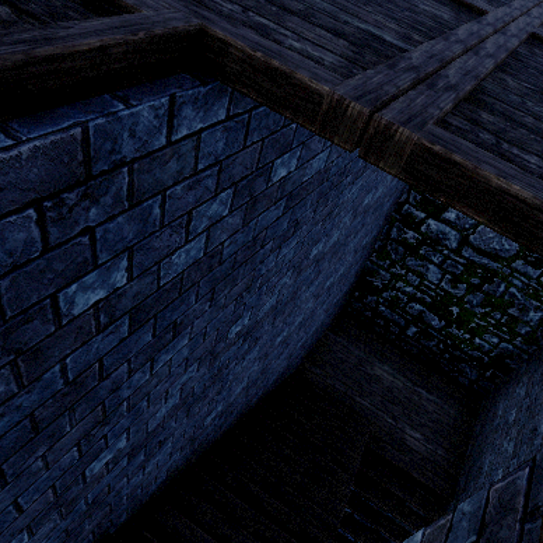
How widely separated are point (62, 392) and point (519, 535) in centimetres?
178

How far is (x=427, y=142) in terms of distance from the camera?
1.48m

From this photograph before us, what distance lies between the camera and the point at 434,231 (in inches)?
360

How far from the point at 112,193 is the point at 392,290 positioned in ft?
30.6

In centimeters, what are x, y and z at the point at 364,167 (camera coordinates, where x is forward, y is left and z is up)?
(482, -97, 104)

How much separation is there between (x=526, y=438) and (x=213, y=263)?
6.82 m

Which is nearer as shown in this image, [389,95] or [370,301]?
[389,95]

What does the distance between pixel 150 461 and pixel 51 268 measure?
2.67m

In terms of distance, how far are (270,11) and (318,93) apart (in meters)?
0.81

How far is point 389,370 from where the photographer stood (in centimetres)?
1021

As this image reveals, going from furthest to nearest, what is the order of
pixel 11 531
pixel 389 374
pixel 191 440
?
pixel 389 374, pixel 191 440, pixel 11 531

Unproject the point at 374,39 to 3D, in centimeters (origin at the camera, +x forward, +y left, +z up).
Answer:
(232, -49, 108)

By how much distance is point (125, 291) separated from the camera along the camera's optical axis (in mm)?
1966

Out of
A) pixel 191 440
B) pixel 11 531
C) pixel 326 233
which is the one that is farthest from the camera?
pixel 326 233

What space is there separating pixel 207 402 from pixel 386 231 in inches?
259

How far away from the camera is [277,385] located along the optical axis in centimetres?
826

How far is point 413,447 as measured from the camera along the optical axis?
28.8 ft

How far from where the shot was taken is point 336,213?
4.82 metres

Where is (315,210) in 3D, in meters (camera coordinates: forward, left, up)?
(4.02, -0.39, 0.50)

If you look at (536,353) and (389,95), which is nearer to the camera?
(389,95)

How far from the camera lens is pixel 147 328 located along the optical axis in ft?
7.63

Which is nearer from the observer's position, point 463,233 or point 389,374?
point 463,233

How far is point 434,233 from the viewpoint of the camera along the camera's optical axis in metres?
9.15
